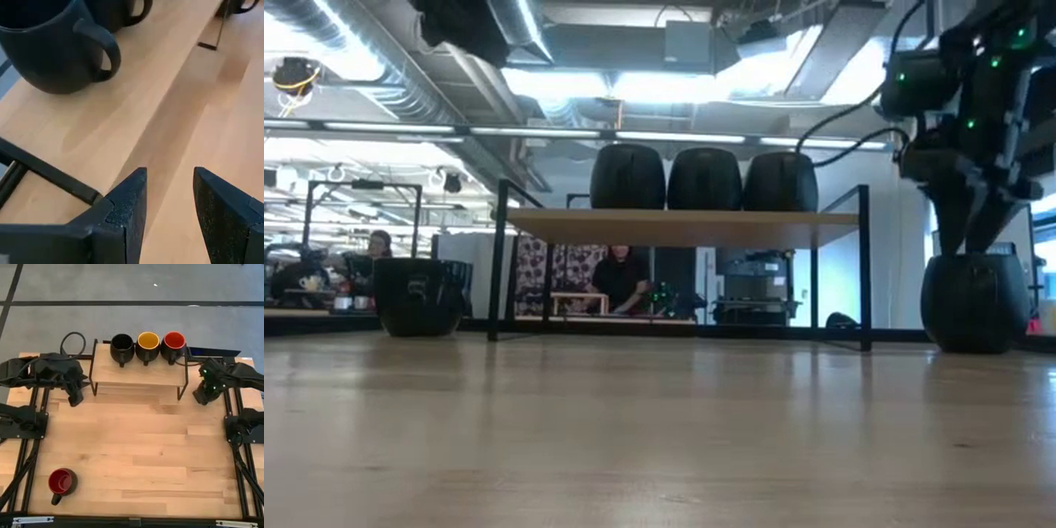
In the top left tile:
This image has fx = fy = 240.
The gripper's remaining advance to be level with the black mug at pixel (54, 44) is 13.4 cm.
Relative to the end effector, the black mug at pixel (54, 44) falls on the left.
